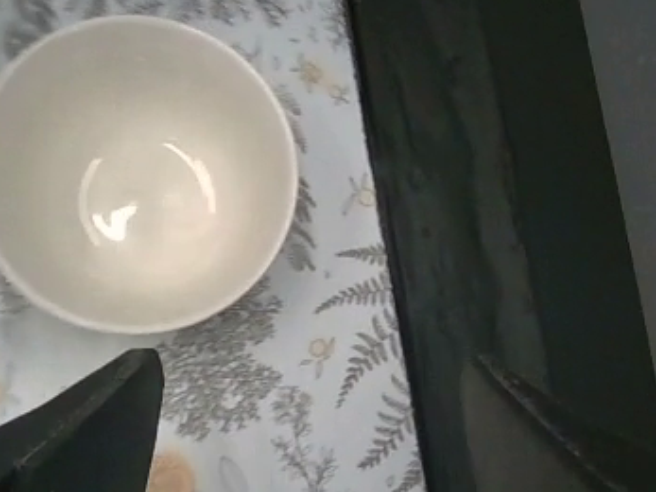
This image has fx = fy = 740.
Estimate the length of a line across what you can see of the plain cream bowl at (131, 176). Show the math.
Actual size ~ 11.7 cm
Opposite edges: (91, 328), (176, 22)
Size in pixels = sqrt((176 - 91)**2 + (328 - 22)**2) = 318 px
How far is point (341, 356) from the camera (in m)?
0.34
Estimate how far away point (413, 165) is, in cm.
35.3
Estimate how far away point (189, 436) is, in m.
0.32
